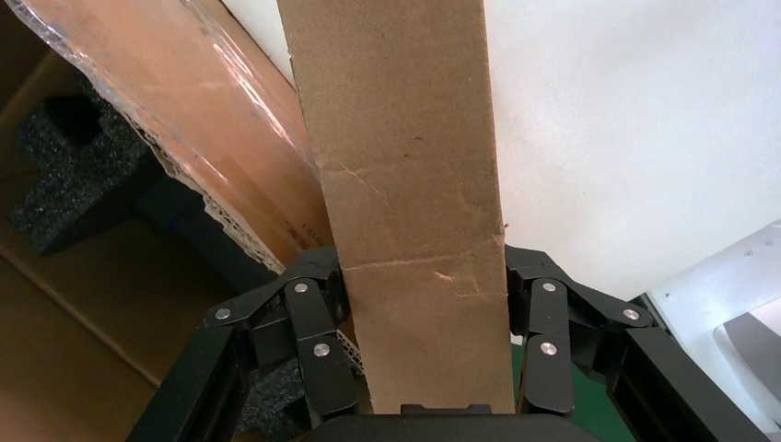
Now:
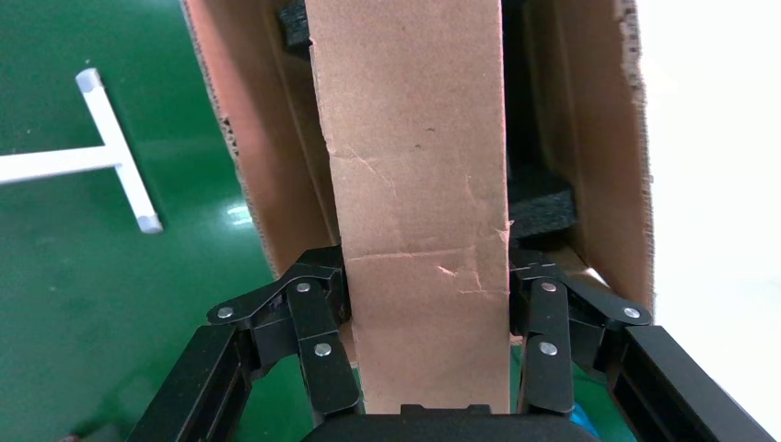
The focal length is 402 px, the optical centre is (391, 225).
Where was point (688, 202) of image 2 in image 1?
[575, 215]
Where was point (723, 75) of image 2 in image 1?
[537, 69]
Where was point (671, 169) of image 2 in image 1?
[537, 190]
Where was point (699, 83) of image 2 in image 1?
[515, 89]
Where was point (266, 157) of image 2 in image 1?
[33, 418]
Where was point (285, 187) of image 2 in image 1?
[85, 423]
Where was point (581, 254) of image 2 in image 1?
hidden
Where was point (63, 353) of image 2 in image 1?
out of view
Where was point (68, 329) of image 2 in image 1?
out of view
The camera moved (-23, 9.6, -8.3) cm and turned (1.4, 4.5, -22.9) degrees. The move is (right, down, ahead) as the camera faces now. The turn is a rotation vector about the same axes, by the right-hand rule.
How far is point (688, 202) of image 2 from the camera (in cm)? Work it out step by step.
In image 1: (575, 215)
Lens distortion: small
Corrected for the turn = (575, 215) rotated by (-1.4, -4.5, 22.9) degrees = (527, 289)
Disparity in x = 527 - 688 = -161 px
Pixels from centre = 527 - 391 = 136 px
Depth = (focal length × move right - pixels from centre × move ahead) / disparity = (402 × (-23) - 136 × (-8.3)) / (-161) = (-9246 - (-1128.8)) / (-161) = -8117.2 / (-161) = 50.4 cm
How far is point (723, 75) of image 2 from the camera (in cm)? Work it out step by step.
In image 1: (537, 69)
Lens distortion: small
Corrected for the turn = (537, 69) rotated by (-1.4, -4.5, 22.9) degrees = (547, 145)
Disparity in x = 547 - 723 = -176 px
Pixels from centre = 547 - 391 = 156 px
Depth = (focal length × move right - pixels from centre × move ahead) / disparity = (402 × (-23) - 156 × (-8.3)) / (-176) = (-9246 - (-1294.8)) / (-176) = -7951.2 / (-176) = 45.2 cm
